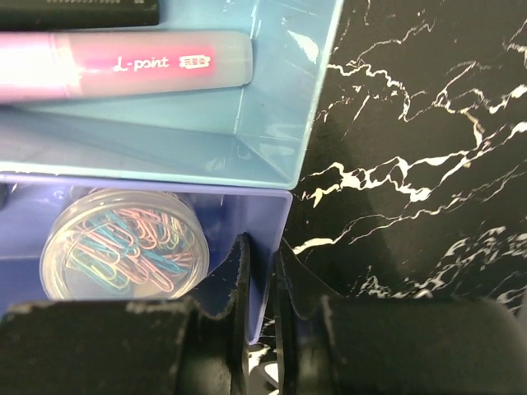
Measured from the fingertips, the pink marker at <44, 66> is four inches away.
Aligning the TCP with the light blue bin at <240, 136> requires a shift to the left.
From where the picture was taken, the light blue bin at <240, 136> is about six inches away.
